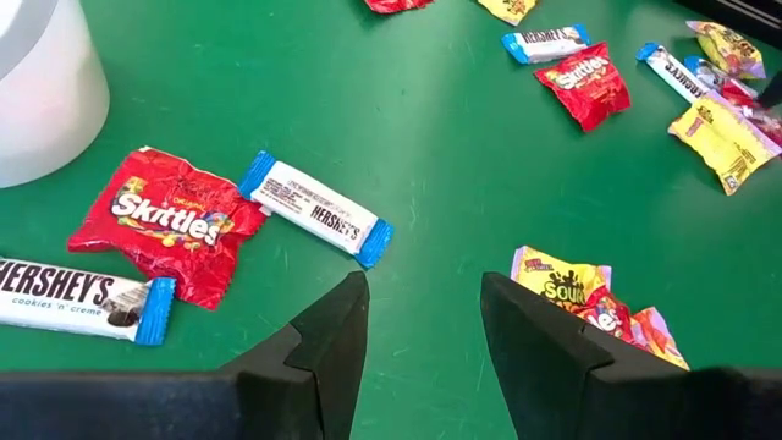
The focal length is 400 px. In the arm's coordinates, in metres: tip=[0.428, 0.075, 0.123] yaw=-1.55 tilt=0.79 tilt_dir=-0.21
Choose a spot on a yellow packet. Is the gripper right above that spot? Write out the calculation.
Yellow packet: at (734, 147)
Where the gripper would land: (360, 347)
Gap right in the image: about 0.345 m
Gap up in the image: about 0.186 m
Image right, in the arm's axes = (cos(yaw), sin(yaw)) = (cos(-1.55), sin(-1.55)) = (0.021, -1.000)
Image up, in the arm's axes = (-sin(yaw), cos(yaw)) = (1.000, 0.021)
Move = gap right * image right + gap up * image up = 0.345 * (0.021, -1.000) + 0.186 * (1.000, 0.021) = (0.193, -0.341) m
New position = tip + move = (0.428, 0.075) + (0.193, -0.341) = (0.621, -0.266) m
Length of the move = sqrt(0.193^2 + (-0.341)^2) = 0.392 m
Lined up (within 0.02 m)? 0.392 >= 0.02, so no
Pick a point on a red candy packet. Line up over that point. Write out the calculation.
Red candy packet: at (172, 215)
Where the gripper would land: (360, 347)
Gap right in the image: about -0.108 m
Gap up in the image: about 0.064 m
Image right, in the arm's axes = (cos(yaw), sin(yaw)) = (cos(-1.55), sin(-1.55)) = (0.021, -1.000)
Image up, in the arm's axes = (-sin(yaw), cos(yaw)) = (1.000, 0.021)
Move = gap right * image right + gap up * image up = -0.108 * (0.021, -1.000) + 0.064 * (1.000, 0.021) = (0.062, 0.109) m
New position = tip + move = (0.428, 0.075) + (0.062, 0.109) = (0.490, 0.184) m
Length of the move = sqrt(0.062^2 + 0.109^2) = 0.125 m
Lined up to begin with (within 0.02 m)? 0.125 >= 0.02, so no
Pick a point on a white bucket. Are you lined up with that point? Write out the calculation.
White bucket: at (53, 80)
Where the gripper would land: (360, 347)
Gap right in the image: about -0.152 m
Gap up in the image: about 0.103 m
Image right, in the arm's axes = (cos(yaw), sin(yaw)) = (cos(-1.55), sin(-1.55)) = (0.021, -1.000)
Image up, in the arm's axes = (-sin(yaw), cos(yaw)) = (1.000, 0.021)
Move = gap right * image right + gap up * image up = -0.152 * (0.021, -1.000) + 0.103 * (1.000, 0.021) = (0.100, 0.154) m
New position = tip + move = (0.428, 0.075) + (0.100, 0.154) = (0.528, 0.229) m
Length of the move = sqrt(0.100^2 + 0.154^2) = 0.184 m
Lined up (within 0.02 m)? 0.184 >= 0.02, so no
